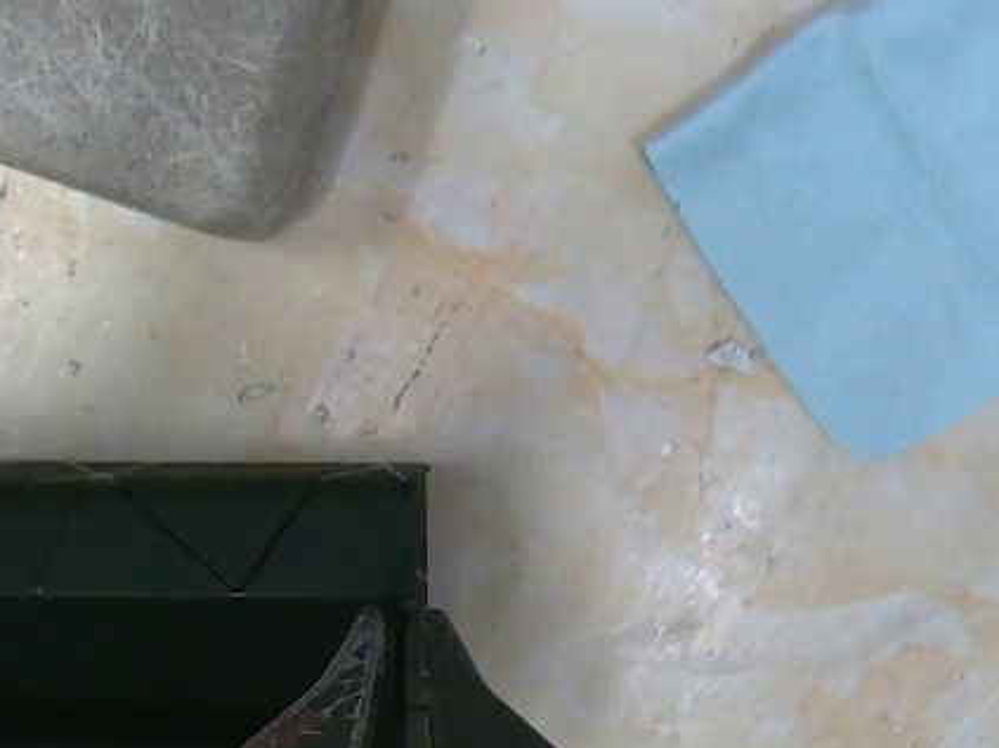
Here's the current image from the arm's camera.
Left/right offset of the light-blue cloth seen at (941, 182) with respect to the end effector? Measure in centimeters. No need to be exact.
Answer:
right: 9
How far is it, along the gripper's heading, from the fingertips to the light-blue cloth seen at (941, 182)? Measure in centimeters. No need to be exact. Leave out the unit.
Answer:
6
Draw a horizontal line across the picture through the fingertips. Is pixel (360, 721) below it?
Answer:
yes
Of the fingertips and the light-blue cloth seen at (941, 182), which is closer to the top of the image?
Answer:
the light-blue cloth seen at (941, 182)
